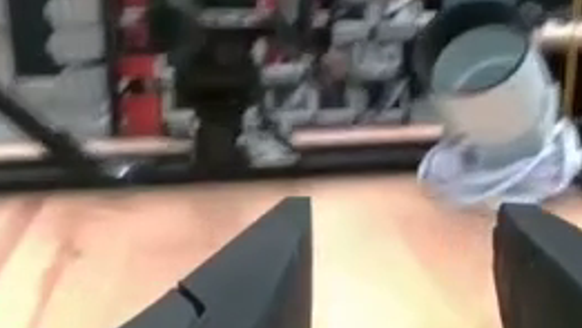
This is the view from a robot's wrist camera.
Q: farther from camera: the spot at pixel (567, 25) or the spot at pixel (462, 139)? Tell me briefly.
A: The spot at pixel (567, 25) lies farther out.
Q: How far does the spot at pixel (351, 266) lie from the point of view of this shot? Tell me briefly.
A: 57.6 cm from the camera.
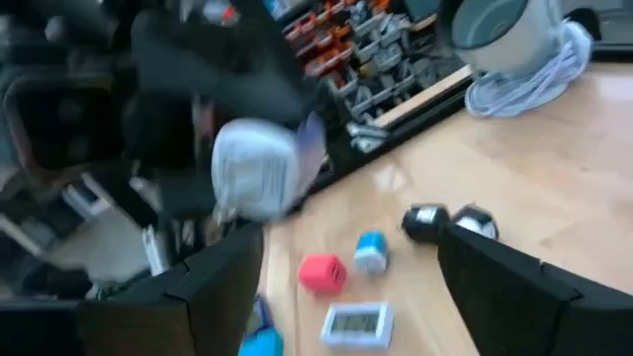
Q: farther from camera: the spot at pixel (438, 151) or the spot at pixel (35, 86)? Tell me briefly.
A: The spot at pixel (438, 151) lies farther out.
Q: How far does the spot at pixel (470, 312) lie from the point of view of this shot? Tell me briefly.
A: 8.6 cm from the camera.
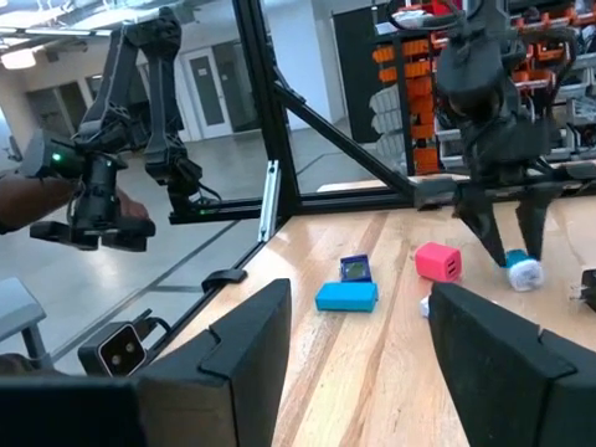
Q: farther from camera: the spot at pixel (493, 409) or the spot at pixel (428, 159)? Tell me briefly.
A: The spot at pixel (428, 159) lies farther out.
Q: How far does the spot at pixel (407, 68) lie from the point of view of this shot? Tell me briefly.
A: 241.5 cm from the camera.
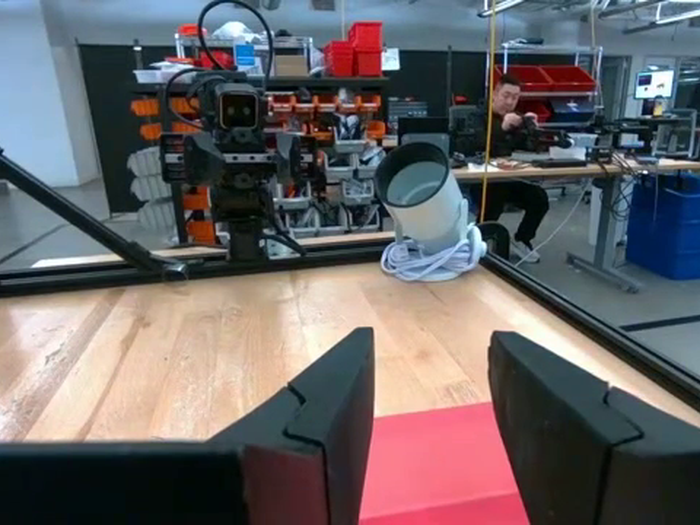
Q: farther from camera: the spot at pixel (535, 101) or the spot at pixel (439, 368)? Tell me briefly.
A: The spot at pixel (535, 101) lies farther out.
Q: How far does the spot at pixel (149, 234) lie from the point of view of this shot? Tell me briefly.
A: 307.3 cm from the camera.
